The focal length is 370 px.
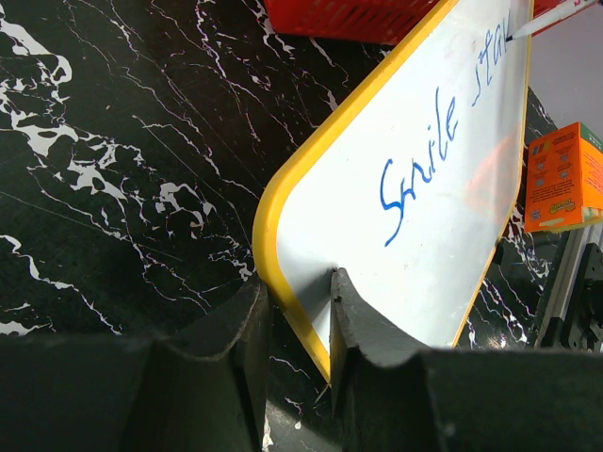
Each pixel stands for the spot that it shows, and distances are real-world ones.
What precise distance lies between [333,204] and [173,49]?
23.7 cm

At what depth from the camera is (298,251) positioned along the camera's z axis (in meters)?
0.125

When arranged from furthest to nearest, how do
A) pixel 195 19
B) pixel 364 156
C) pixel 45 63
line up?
1. pixel 195 19
2. pixel 45 63
3. pixel 364 156

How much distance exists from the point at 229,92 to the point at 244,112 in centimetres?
2.0

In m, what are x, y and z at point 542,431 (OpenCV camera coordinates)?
(0.020, 0.017, 0.030)

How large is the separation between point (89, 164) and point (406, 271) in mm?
215

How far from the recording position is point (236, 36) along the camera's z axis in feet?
1.072

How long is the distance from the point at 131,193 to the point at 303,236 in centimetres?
17.6

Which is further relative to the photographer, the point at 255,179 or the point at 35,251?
the point at 255,179

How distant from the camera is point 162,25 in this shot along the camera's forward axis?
0.293m

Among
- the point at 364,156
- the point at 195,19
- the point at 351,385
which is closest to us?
the point at 351,385

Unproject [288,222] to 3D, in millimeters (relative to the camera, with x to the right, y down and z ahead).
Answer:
(-5, -2, 118)

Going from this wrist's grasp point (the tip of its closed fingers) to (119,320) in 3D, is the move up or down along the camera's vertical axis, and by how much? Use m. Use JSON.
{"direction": "down", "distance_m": 0.039}

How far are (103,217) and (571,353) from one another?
259mm

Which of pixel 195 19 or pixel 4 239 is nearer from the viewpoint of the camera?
pixel 4 239

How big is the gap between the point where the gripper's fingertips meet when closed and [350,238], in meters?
0.027

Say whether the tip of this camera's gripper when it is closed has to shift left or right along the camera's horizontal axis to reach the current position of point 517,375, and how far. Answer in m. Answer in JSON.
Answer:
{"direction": "right", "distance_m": 0.021}

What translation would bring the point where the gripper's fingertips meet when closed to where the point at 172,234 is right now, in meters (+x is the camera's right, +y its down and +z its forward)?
(-0.090, -0.016, 0.111)

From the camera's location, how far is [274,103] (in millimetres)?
331

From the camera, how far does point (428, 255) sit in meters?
0.231

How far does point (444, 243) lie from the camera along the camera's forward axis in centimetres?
25.3

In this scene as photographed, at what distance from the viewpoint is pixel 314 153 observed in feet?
0.398

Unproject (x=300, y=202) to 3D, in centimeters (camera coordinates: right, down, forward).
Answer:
(-0.1, -0.9, 12.0)

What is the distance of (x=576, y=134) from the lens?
484 millimetres

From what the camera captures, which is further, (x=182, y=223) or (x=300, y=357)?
(x=300, y=357)

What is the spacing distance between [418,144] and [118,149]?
20.0 cm

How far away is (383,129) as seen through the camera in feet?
0.509
